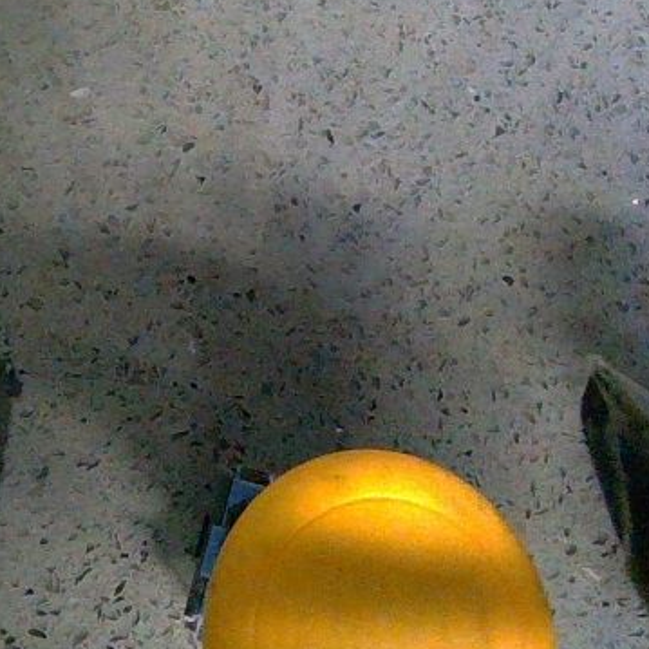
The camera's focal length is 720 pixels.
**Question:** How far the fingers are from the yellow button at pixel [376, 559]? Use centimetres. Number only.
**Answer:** 3.1

